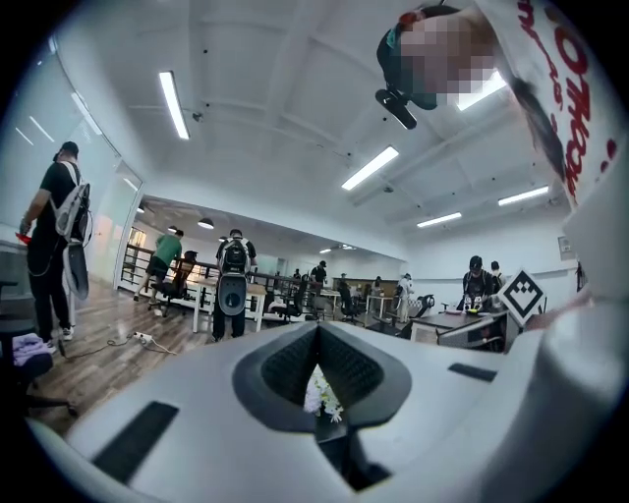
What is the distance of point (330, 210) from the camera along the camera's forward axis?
3.95 metres

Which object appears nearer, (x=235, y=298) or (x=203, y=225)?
(x=235, y=298)

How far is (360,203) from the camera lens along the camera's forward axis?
4007 millimetres

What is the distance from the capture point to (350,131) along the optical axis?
7.356 ft

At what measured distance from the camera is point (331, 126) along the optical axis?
2275 millimetres

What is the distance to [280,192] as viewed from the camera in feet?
11.26

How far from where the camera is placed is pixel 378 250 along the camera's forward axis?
449.6 centimetres

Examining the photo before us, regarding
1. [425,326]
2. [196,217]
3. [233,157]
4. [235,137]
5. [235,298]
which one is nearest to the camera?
[425,326]

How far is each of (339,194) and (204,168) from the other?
3591 millimetres

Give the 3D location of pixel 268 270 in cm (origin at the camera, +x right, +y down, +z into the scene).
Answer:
(-190.2, 80.5, 591.5)

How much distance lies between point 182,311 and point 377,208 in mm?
5650

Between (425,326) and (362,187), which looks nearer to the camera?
(425,326)

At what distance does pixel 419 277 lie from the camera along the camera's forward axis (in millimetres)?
4638

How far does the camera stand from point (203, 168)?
2719 mm

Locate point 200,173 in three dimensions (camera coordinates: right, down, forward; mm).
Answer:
(-2640, -1790, 2671)

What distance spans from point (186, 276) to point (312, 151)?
137.29 inches

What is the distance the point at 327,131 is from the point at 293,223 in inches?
82.97

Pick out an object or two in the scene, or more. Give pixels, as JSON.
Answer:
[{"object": "flowers", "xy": [321, 393]}]
